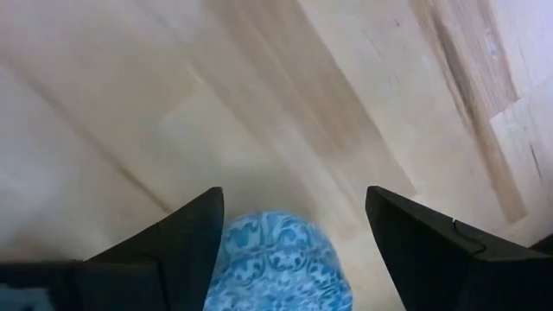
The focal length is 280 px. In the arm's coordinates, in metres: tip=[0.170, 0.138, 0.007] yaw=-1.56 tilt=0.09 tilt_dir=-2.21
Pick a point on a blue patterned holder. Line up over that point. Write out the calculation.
Blue patterned holder: at (278, 264)
Where the gripper would land: (296, 181)
Offset right in the image ≈ -0.011 m
Offset up in the image ≈ -0.012 m
Image right, in the arm's axes = (cos(yaw), sin(yaw)) = (cos(-1.56), sin(-1.56)) = (0.011, -1.000)
Image up, in the arm's axes = (-sin(yaw), cos(yaw)) = (1.000, 0.011)
Move = offset right · image right + offset up · image up = -0.011 · (0.011, -1.000) + (-0.012) · (1.000, 0.011) = (-0.012, 0.011) m
Target = tip + move = (0.170, 0.138) + (-0.012, 0.011) = (0.158, 0.149) m
Length of the move = √((-0.012)² + 0.011²) = 0.016 m
Already lined up (within 0.02 m)? 0.016 < 0.02, so yes
